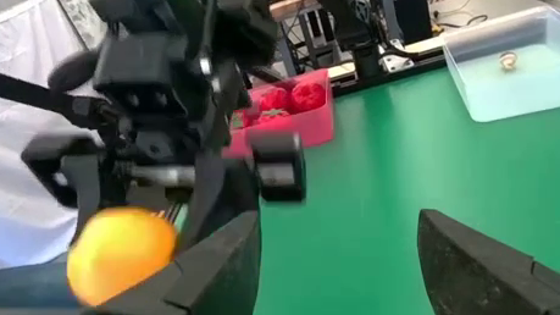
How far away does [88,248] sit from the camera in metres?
0.223

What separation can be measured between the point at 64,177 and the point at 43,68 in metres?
2.995

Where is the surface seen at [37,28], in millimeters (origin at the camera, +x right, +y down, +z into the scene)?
(-1683, -893, 2852)

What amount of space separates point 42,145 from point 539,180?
495mm

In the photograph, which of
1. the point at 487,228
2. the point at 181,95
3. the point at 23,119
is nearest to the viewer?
the point at 181,95

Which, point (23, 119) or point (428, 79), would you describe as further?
point (23, 119)

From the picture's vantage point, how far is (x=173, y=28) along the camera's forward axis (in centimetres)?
24.6

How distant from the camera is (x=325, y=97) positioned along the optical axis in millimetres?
745

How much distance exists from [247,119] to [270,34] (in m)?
0.405

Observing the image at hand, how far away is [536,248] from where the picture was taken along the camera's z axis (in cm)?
37.7

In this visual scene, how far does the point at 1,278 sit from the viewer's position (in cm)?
81.5

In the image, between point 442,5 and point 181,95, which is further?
point 442,5

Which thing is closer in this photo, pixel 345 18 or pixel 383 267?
pixel 383 267

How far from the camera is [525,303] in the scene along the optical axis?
61 mm

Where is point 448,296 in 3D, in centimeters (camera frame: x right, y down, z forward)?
(3.7, 3.0, 8.5)

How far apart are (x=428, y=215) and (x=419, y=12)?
2930 millimetres

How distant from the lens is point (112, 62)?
0.242 metres

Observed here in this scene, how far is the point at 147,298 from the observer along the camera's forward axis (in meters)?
0.063

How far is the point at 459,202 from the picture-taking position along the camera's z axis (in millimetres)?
465

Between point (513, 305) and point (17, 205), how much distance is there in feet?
9.006

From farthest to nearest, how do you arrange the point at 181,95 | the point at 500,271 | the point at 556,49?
the point at 556,49 → the point at 181,95 → the point at 500,271

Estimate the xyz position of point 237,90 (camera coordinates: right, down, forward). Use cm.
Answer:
(-3.6, -5.7, 34.3)

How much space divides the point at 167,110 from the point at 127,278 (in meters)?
0.101
